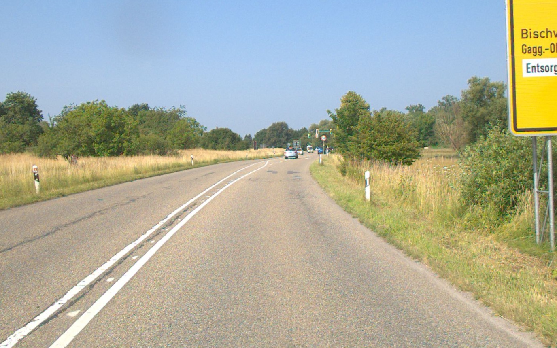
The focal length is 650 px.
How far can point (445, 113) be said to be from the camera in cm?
1044

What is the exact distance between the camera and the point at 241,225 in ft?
46.1

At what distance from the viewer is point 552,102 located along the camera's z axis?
10081 millimetres

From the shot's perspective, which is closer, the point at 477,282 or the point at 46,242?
the point at 477,282

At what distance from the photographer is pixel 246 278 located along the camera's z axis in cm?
818

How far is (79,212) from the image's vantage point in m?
15.7

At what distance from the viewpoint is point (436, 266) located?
8.90 m

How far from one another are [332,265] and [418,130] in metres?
30.5

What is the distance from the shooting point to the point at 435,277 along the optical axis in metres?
8.48

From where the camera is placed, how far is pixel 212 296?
7.12 meters

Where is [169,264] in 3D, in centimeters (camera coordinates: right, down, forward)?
(-150, 118, 901)

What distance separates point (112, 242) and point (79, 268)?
2.34 m

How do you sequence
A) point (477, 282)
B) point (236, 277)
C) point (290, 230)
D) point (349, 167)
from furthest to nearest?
1. point (349, 167)
2. point (290, 230)
3. point (236, 277)
4. point (477, 282)

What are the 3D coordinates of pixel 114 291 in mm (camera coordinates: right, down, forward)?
(-1809, 1239, 7176)

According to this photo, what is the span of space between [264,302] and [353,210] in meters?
10.2

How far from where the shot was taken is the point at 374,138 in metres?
36.2

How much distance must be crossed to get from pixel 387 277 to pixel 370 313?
1985mm

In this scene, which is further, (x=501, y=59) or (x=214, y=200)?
(x=214, y=200)

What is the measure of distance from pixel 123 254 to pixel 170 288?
2441mm

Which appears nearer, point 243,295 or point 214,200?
point 243,295

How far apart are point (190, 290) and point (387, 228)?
6149 millimetres

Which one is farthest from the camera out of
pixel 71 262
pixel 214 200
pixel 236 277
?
pixel 214 200

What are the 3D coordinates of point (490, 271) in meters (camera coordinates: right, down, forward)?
(2.67, 1.17, 8.39)
